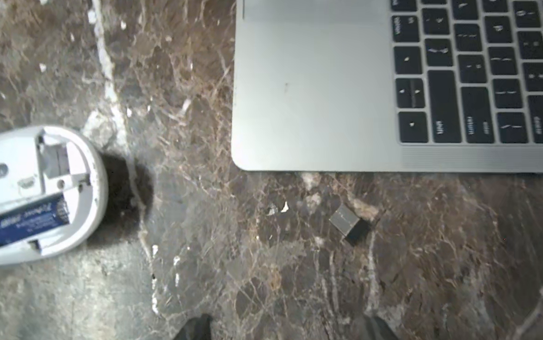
* **the spot at <305, 320> depth value:** 16.6cm.
* **the spot at <128, 104>–the spot at <97, 28> distance:** 5.3cm.
* **the spot at <305, 320> to the spot at <180, 52> dist:** 16.1cm.
* **lens-to-spot at <128, 104> distance:** 18.6cm.
* **the spot at <97, 28> z-depth:** 19.4cm.
* **viewer distance to the spot at <456, 57>:** 17.8cm.
* **camera depth of the spot at <121, 324>:** 16.9cm.
